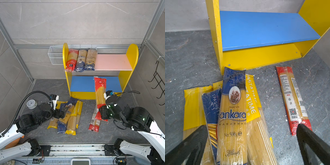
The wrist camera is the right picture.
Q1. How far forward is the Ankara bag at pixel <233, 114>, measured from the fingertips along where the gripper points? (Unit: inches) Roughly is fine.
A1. 5 in

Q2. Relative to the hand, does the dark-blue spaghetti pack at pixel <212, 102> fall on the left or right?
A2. left

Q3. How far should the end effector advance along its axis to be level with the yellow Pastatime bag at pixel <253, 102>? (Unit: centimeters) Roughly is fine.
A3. 18 cm

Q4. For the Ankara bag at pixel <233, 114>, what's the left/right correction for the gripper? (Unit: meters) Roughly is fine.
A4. left 0.05 m

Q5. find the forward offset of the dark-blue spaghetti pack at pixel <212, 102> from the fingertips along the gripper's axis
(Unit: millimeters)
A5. 162 mm

